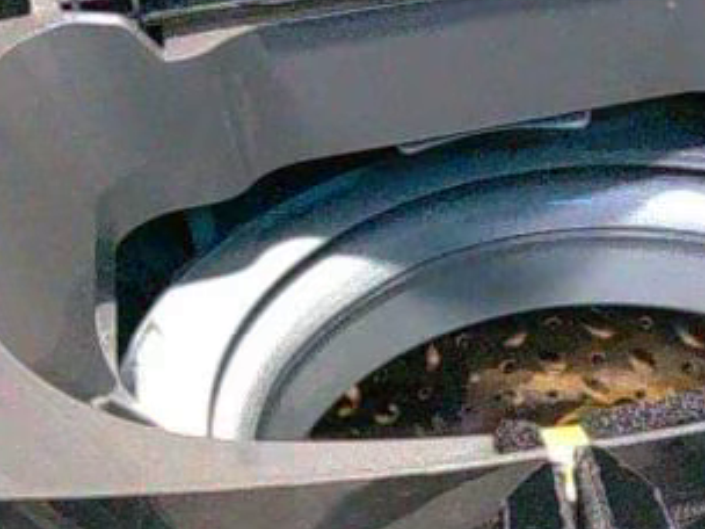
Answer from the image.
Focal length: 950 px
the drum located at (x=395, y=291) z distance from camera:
528 mm
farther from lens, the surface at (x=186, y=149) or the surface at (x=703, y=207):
the surface at (x=703, y=207)
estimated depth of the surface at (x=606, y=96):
464 mm
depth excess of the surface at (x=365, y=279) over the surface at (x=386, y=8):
92 mm
